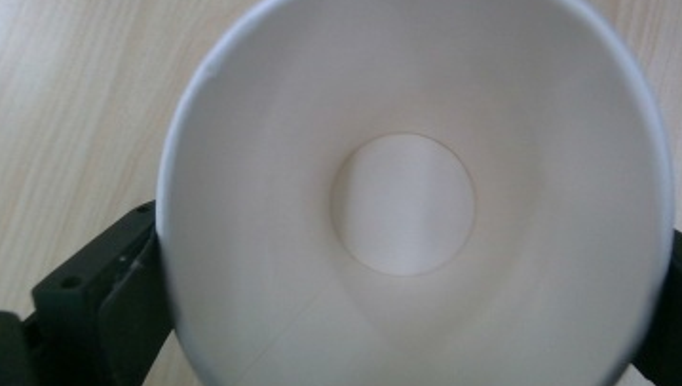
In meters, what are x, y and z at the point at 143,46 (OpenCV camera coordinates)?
(-0.098, -0.072, 0.201)

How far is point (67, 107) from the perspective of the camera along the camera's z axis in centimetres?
19.9

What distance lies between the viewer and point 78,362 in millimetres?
61

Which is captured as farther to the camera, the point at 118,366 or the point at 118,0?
the point at 118,0

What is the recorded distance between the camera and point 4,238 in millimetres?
192

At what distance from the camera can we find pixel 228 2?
201 mm

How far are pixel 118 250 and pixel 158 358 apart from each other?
13.8cm

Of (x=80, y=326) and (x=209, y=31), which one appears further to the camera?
(x=209, y=31)

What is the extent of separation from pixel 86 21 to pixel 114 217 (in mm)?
102

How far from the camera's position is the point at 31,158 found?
0.645 ft

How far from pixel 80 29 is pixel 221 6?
0.239ft

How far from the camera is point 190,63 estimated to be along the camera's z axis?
198mm

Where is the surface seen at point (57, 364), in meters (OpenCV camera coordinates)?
(-0.042, 0.025, 0.060)

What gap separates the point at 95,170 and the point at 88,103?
0.111ft

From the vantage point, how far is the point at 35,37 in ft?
0.67

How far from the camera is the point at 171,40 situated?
0.20 meters

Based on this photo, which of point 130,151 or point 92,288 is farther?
point 130,151

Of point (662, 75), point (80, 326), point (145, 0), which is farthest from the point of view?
point (145, 0)

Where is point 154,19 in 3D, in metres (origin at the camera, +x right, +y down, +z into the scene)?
(-0.093, -0.086, 0.202)

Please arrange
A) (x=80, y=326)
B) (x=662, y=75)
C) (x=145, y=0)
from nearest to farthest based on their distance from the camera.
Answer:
(x=80, y=326) < (x=662, y=75) < (x=145, y=0)

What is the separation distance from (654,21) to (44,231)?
0.30 m

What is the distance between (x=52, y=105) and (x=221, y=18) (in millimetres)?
94

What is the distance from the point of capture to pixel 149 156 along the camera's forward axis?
0.634 feet
